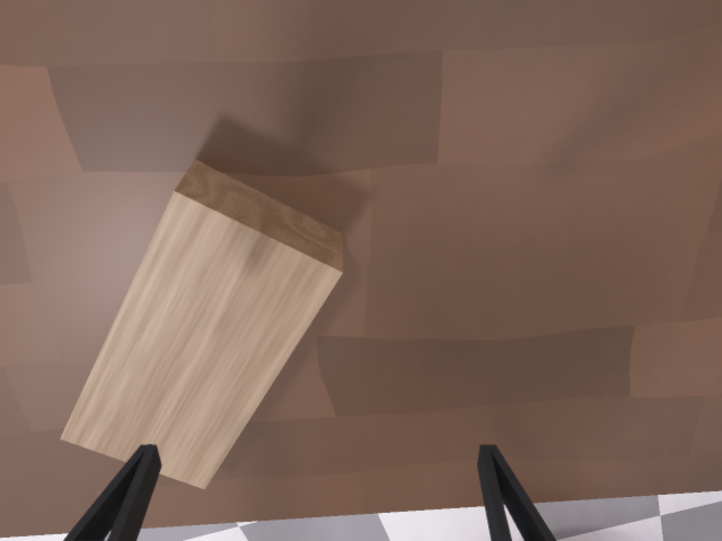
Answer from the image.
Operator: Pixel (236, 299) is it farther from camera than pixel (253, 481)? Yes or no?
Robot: no
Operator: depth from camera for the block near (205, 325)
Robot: 17.0 centimetres
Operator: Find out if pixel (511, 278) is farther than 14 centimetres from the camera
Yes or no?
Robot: yes
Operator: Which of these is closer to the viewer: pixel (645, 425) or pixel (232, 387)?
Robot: pixel (232, 387)
